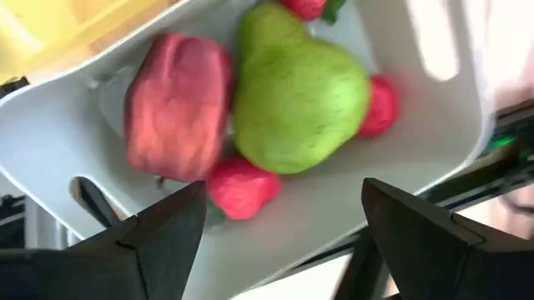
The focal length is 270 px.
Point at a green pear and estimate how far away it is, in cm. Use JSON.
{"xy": [297, 92], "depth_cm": 12.8}
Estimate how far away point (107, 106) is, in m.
0.168
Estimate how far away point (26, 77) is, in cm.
14.7
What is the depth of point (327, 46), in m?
0.134
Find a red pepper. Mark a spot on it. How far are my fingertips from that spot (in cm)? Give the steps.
Where the fingertips would meet: at (291, 195), depth ≈ 10.9 cm
Red pepper: at (174, 108), depth ≈ 12.8 cm
Ahead = object depth - fingertip depth = 12.8 - 10.9 = 1.9 cm
Right of the fingertips ≈ -5.3 cm
Down from the fingertips ≈ -3.7 cm
Straight-line distance = √(ahead² + right² + down²) = √(1.9² + (-5.3)² + (-3.7)²) = 6.7 cm
